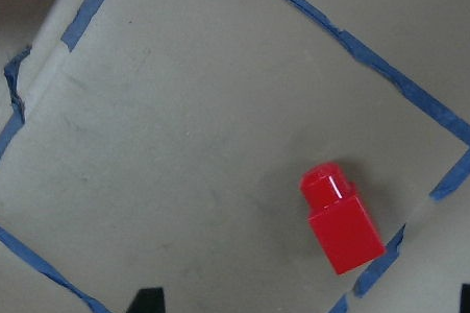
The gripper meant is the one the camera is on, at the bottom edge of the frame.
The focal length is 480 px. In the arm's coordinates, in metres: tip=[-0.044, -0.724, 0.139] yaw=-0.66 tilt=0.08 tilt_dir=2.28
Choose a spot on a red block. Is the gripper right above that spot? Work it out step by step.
Red block: at (340, 221)
Where the gripper would land: (312, 212)
Error right in the image ≈ 0.015 m
Error up in the image ≈ -0.005 m
Image right, in the arm's axes = (cos(yaw), sin(yaw)) = (cos(-0.66), sin(-0.66)) = (0.790, -0.613)
Image up, in the arm's axes = (-sin(yaw), cos(yaw)) = (0.613, 0.790)
Move = error right × image right + error up × image up = 0.015 × (0.790, -0.613) + (-0.005) × (0.613, 0.790) = (0.009, -0.013) m
Target = tip + move = (-0.044, -0.724) + (0.009, -0.013) = (-0.035, -0.737) m
Distance to move = √(0.009² + (-0.013)²) = 0.016 m
Lined up (within 0.02 m)? 0.016 < 0.02, so yes
